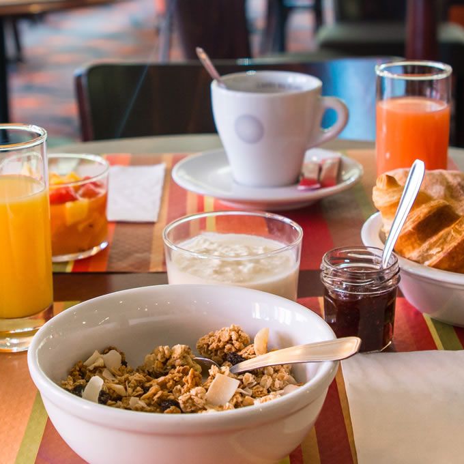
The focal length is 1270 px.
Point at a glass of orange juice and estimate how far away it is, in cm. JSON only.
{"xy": [4, 230], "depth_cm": 82.1}
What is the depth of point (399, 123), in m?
1.132
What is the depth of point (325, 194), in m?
1.117
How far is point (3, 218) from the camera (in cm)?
81.6
